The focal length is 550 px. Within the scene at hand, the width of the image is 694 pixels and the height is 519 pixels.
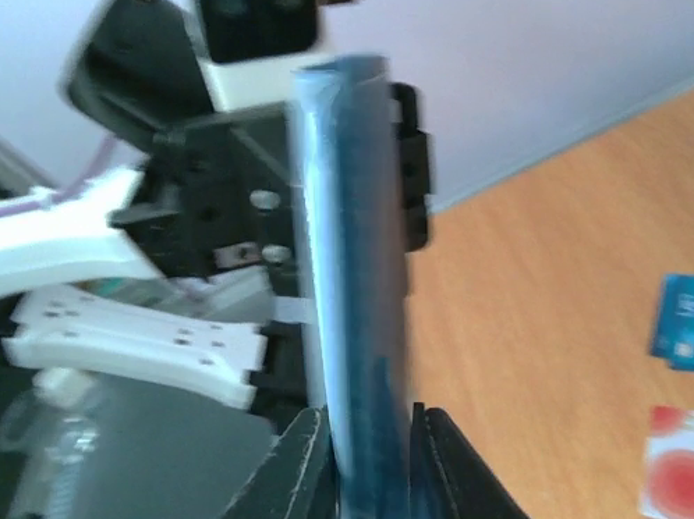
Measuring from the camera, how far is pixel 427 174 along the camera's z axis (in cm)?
23.0

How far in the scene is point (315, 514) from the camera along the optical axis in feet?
0.226

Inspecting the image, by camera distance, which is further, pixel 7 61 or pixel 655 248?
pixel 7 61

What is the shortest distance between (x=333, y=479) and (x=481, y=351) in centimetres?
49.1

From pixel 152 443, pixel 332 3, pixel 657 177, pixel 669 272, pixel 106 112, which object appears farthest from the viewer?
pixel 152 443

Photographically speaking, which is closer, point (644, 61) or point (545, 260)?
point (545, 260)

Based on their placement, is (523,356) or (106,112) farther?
(523,356)

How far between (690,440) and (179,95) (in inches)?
16.79

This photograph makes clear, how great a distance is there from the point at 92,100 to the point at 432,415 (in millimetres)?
224

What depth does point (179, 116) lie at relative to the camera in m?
0.247

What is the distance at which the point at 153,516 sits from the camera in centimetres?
65.0

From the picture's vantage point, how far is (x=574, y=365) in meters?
0.488

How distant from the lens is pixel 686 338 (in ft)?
1.467

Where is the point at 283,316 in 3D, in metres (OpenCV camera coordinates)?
(-0.083, 0.075, 0.733)

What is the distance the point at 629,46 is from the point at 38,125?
0.711 metres

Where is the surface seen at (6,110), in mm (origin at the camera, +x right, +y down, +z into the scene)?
(-388, -170, 630)

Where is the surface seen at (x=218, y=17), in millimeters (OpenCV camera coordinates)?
(-40, -76, 170)

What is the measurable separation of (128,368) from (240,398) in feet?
0.311

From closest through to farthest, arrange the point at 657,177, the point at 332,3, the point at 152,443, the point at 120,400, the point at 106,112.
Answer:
the point at 332,3, the point at 106,112, the point at 657,177, the point at 152,443, the point at 120,400

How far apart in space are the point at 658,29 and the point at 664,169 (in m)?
0.195

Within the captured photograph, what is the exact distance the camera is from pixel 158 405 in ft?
2.516

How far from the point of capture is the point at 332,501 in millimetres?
83

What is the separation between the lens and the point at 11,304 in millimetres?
436
